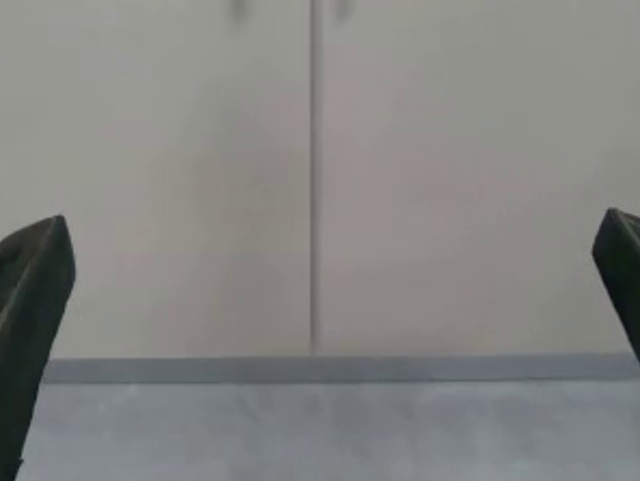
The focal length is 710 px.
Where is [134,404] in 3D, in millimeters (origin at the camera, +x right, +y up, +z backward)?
(-241, -213, -894)

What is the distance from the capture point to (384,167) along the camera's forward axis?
65.3cm

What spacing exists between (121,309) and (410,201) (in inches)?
13.24

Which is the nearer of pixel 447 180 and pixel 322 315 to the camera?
pixel 447 180

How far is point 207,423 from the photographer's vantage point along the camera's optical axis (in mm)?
874

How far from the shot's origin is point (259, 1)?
0.55 meters

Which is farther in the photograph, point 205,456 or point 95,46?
point 205,456

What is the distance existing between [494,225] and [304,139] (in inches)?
8.34

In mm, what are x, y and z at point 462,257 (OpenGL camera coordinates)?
(145, -18, -726)

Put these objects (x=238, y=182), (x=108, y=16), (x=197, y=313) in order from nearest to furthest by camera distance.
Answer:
(x=108, y=16) < (x=238, y=182) < (x=197, y=313)

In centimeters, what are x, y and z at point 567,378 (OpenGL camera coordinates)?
(32.6, -18.2, -93.1)

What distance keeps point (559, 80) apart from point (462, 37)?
0.10 meters

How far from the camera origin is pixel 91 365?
2.966 feet

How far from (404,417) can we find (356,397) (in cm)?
6.6

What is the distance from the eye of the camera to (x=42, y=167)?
2.115 ft

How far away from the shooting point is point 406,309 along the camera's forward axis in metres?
0.77

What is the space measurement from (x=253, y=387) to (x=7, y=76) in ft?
1.65

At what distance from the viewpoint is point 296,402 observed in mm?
905

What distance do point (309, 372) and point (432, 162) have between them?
37.9 centimetres

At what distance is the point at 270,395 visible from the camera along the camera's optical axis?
0.91m

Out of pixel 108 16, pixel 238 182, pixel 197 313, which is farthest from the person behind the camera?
pixel 197 313

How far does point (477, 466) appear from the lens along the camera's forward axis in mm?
838

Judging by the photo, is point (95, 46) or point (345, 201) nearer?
point (95, 46)
